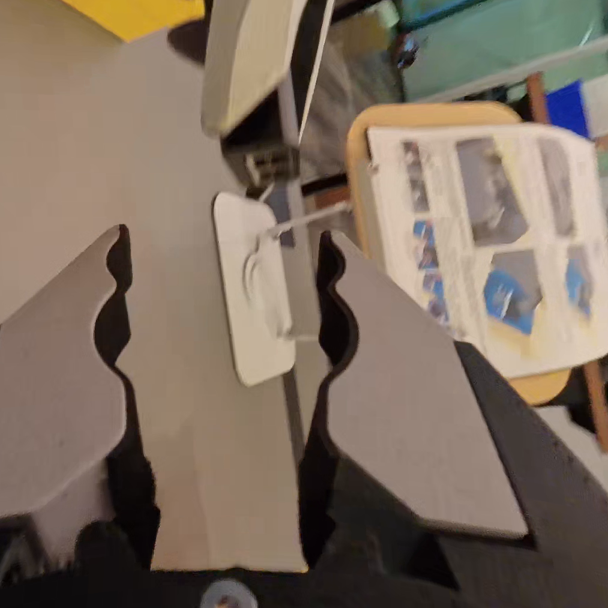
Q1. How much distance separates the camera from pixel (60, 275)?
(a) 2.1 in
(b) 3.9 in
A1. b

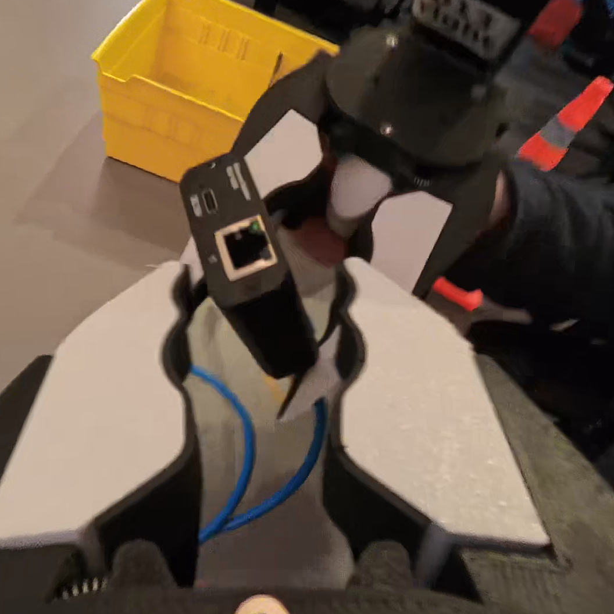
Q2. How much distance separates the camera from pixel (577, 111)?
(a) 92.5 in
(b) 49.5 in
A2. b

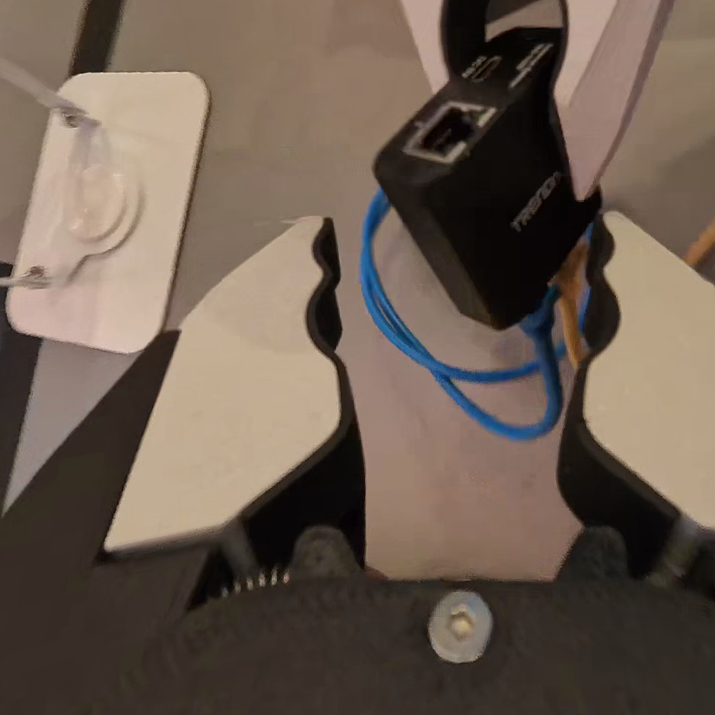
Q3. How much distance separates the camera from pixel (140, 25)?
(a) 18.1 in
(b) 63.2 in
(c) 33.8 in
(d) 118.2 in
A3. a

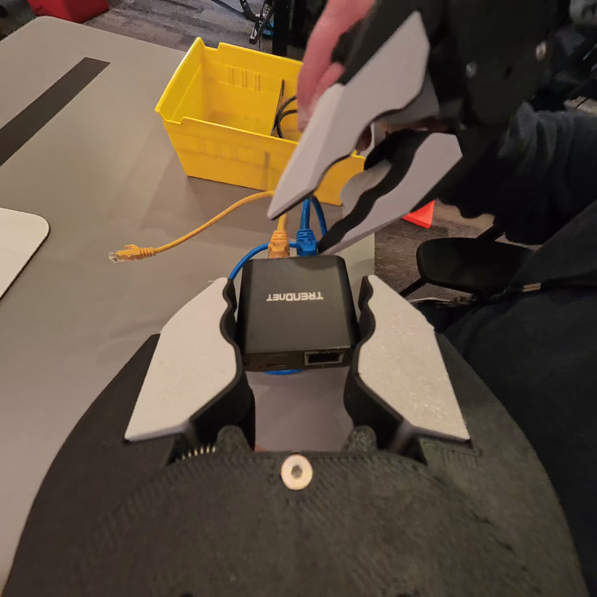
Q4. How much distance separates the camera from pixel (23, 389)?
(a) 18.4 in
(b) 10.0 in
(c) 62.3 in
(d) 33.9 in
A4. b

